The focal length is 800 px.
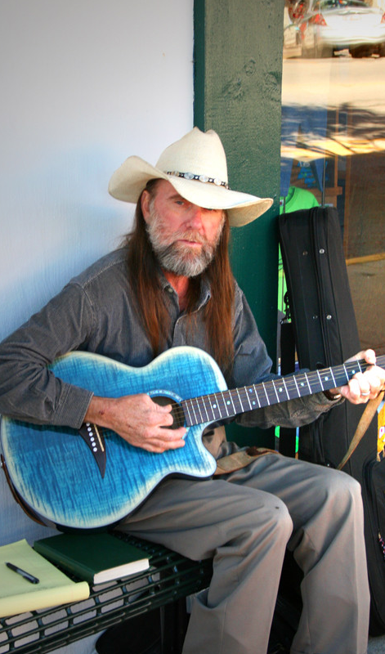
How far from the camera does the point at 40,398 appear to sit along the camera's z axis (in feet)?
6.94

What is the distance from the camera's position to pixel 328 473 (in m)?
2.34

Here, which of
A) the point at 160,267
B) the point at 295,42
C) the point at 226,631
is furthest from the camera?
the point at 295,42

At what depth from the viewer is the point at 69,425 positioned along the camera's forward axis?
2.17m

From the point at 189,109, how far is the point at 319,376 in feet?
3.42

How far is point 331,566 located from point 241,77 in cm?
167

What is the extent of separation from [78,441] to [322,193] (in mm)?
1834

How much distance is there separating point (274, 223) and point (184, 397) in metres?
0.94

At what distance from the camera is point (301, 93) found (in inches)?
133

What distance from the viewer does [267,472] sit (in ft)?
7.96

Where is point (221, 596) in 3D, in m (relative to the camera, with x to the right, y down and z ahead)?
(0.08, 0.71, 2.09)

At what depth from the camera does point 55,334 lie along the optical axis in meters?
2.22

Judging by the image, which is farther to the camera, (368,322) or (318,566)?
(368,322)

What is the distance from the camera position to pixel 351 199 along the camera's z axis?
3683 mm

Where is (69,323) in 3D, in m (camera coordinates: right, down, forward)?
(-0.35, -0.01, 2.25)

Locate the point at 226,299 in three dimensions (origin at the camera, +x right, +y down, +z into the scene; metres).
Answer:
(0.11, -0.09, 2.58)

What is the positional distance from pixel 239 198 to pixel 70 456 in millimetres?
910

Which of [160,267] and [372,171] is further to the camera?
[372,171]

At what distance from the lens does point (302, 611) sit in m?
2.32

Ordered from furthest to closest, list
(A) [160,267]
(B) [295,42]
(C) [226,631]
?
(B) [295,42] > (A) [160,267] > (C) [226,631]

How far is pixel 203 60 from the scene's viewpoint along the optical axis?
2.68 meters

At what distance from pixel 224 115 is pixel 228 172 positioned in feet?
0.65

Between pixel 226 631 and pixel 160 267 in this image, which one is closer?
pixel 226 631
